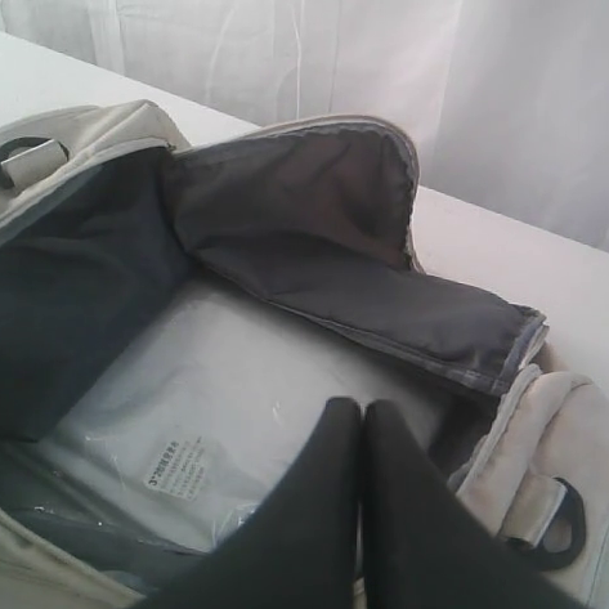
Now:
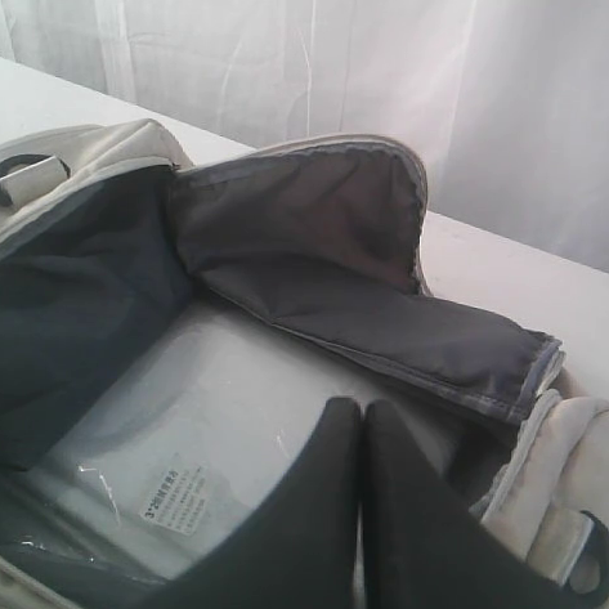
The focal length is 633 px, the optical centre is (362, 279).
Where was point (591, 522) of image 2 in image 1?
[564, 488]
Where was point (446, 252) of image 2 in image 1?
[436, 229]
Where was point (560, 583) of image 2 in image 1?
[534, 544]
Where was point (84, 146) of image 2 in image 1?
[82, 128]
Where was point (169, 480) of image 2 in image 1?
[170, 450]
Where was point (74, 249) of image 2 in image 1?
[74, 230]
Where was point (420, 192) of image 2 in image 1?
[411, 171]
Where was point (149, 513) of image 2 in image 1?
[153, 480]
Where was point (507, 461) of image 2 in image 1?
[487, 432]
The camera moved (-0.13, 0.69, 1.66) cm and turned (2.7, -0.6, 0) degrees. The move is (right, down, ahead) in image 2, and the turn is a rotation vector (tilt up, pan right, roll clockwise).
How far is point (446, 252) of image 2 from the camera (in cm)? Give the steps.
In image 1: (436, 229)
Lens distortion: small
With the camera's turn undone = (436, 229) rotated by (-2.7, 0.6, 0) degrees = (443, 259)
Disparity in y = 259 - 252 = 7 px, too small to triangulate
Estimated depth ≈ 70.8 cm
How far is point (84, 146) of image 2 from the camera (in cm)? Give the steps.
In image 1: (82, 128)
Lens distortion: small
With the camera's turn undone = (82, 128) rotated by (-2.7, 0.6, 0) degrees = (93, 160)
Disparity in y = 160 - 146 = 14 px
Pixels from centre = 160 - 279 = -119 px
Depth = (focal length × move down - pixels from centre × move ahead) / disparity = (633 × 0.69 - (-119) × 1.66) / 14 = (436.77 - (-197.54)) / 14 = 634.31 / 14 = 45.3 cm
